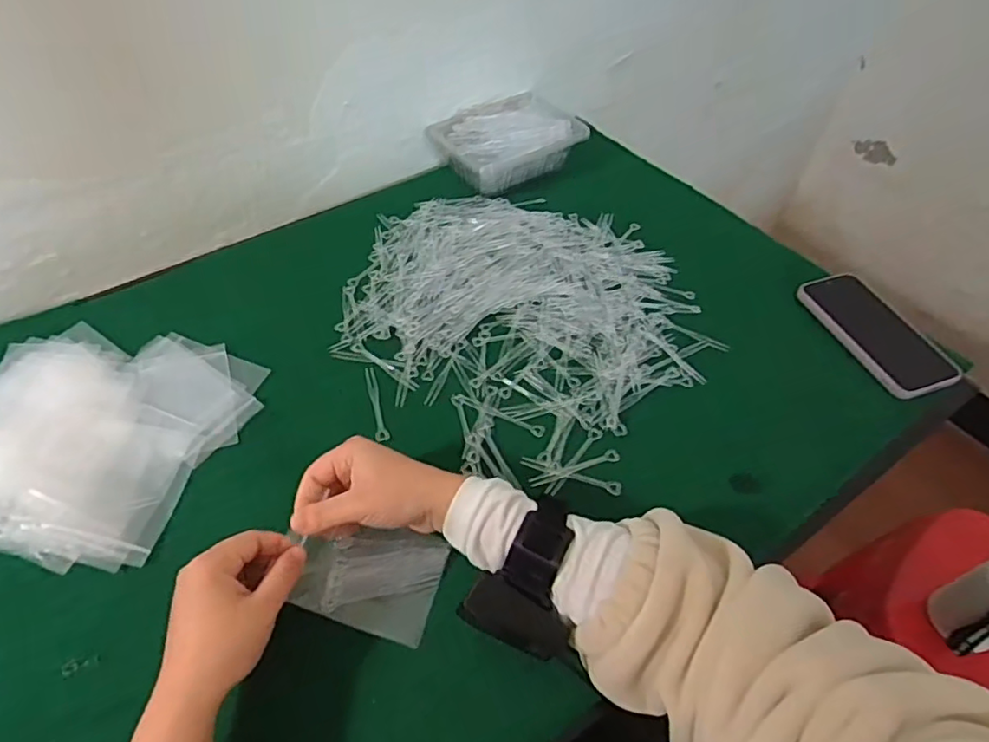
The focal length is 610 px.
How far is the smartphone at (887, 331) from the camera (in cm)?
63.6
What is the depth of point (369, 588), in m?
0.436
